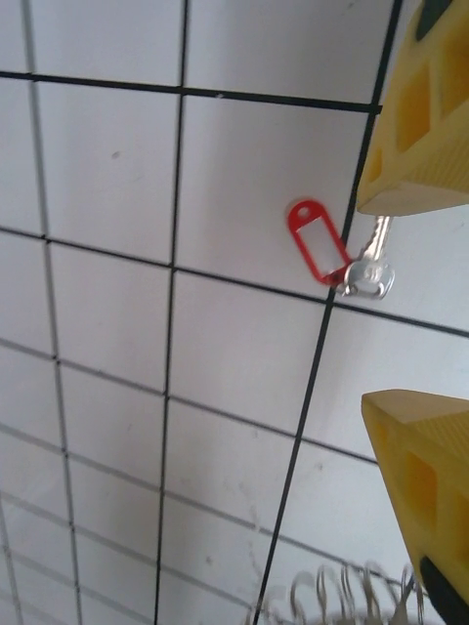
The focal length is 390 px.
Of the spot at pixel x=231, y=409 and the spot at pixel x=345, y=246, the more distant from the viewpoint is the spot at pixel x=231, y=409.
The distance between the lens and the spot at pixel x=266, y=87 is 19.2 cm.
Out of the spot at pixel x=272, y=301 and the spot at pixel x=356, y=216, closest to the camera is the spot at pixel x=356, y=216.
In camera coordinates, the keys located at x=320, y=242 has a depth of 21.0 cm.
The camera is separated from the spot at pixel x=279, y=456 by 27.2 cm.
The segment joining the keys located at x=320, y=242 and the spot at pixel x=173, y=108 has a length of 10.9 cm.
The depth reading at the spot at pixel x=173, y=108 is 21.1 cm.
